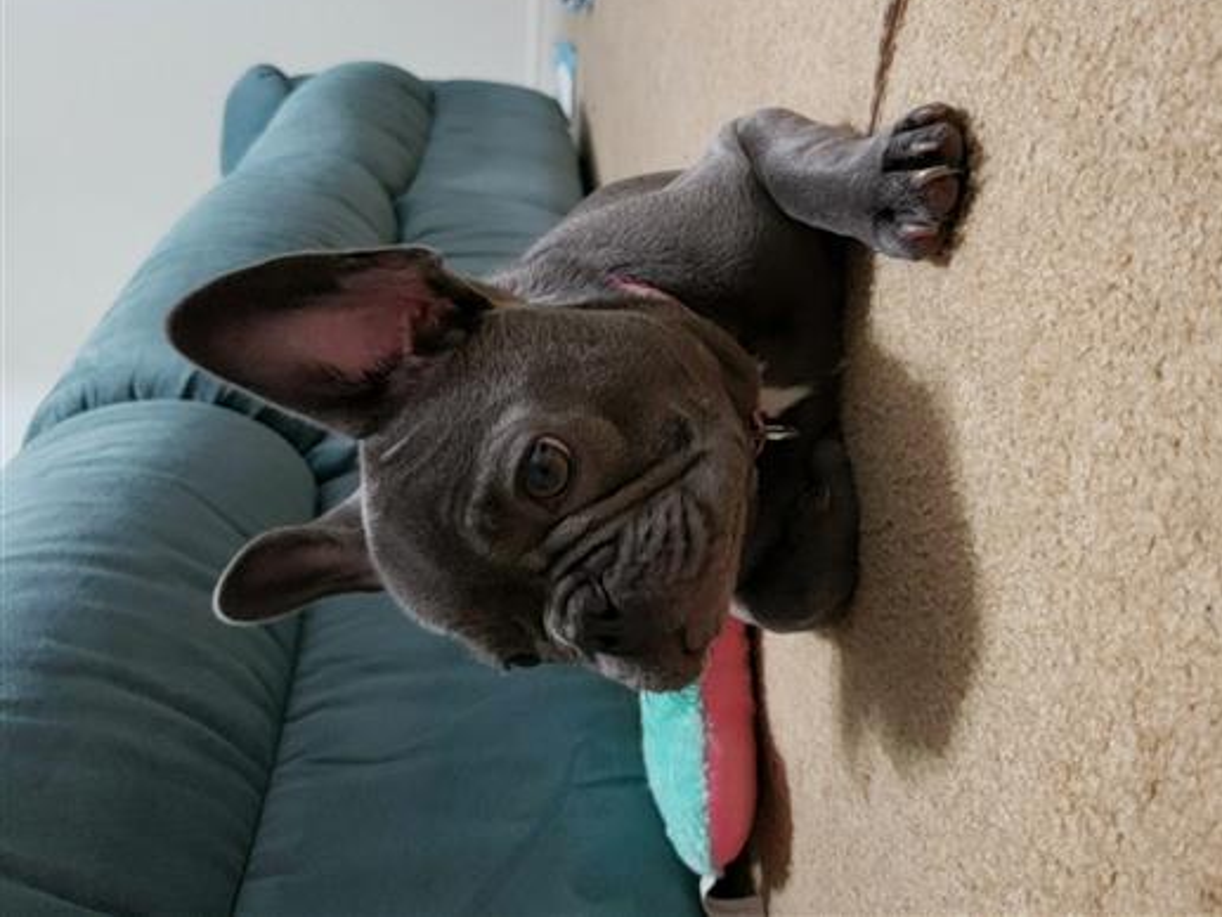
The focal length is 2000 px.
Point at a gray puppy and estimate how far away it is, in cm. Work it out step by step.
Pixel: (594, 402)
Edges: (218, 587), (956, 218)
Size in the image = √((956 - 218)² + (587 - 218)²) = 825 px
True size ≈ 31.6 cm
Depth = focal length · true size / size in the image = 2000 · 31.6 / 825 = 76.6 cm
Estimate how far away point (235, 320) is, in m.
0.73
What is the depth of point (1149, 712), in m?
0.60
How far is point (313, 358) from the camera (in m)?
0.77
